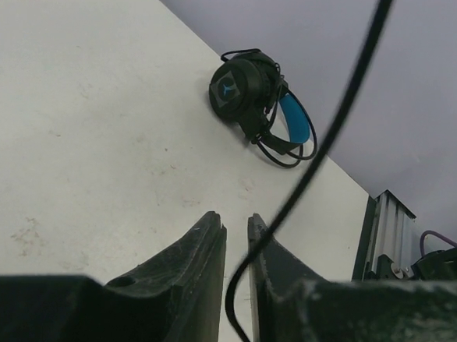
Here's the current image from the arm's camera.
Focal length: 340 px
Centering the tool tip on the all-black over-ear headphones at pixel (248, 89) calls for a sideways translation of 0.6 centimetres right.
The axial distance from the jaws to the all-black over-ear headphones at pixel (248, 89) is 34.8 centimetres.
